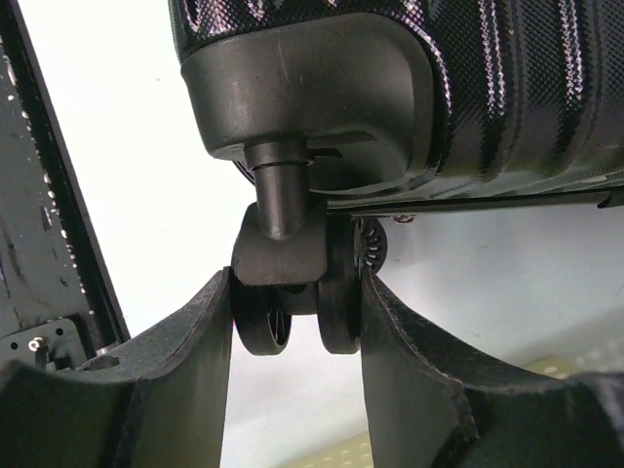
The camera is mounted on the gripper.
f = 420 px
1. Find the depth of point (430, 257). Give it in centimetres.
33.0 cm
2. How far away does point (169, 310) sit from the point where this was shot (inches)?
13.2 in
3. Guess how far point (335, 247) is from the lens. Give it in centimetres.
13.6 cm
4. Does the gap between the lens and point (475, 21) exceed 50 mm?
yep
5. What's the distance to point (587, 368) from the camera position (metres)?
0.332 m
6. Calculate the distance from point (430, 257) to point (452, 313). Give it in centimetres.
4.7 cm
